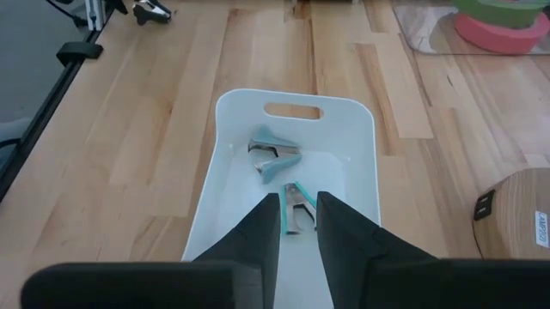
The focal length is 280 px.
> What's the approach distance from the fingertips to the white tray @ (335,170)? Roughly is fine.
around 18 cm
> Tell me whether the white tray @ (335,170) is left or right of the end effector.
right
